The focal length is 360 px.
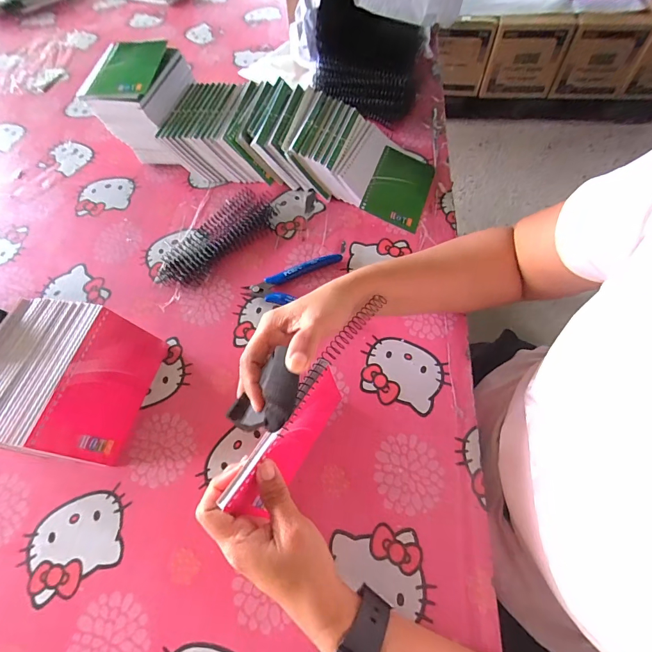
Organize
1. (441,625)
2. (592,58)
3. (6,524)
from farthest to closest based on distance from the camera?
1. (592,58)
2. (6,524)
3. (441,625)

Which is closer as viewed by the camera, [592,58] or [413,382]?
[413,382]

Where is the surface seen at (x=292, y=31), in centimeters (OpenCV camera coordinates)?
(-5.4, -47.2, 57.4)

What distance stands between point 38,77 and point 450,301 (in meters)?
0.866

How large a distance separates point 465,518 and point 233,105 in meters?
0.569

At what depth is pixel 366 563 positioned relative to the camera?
0.297m

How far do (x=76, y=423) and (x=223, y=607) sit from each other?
19.8cm

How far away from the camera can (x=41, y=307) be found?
1.104ft

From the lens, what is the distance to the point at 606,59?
1.597 m

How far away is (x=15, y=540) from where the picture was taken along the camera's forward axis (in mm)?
315

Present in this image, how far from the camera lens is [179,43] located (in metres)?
0.727

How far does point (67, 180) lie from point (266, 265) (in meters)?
0.357

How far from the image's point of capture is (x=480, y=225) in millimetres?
1578

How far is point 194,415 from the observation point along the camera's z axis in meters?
0.361

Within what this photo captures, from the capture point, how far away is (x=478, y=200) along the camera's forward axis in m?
1.601

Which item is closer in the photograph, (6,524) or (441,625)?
(441,625)

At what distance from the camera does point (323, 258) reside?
431 mm

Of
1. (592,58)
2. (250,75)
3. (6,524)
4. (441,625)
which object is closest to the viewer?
(441,625)

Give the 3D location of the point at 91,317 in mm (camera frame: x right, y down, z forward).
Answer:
(-218, -7, 333)

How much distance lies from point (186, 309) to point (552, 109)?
7.091ft

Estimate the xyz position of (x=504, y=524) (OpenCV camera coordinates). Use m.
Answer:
(0.164, 0.183, 0.330)

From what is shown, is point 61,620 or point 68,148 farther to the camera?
point 68,148

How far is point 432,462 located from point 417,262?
187 mm
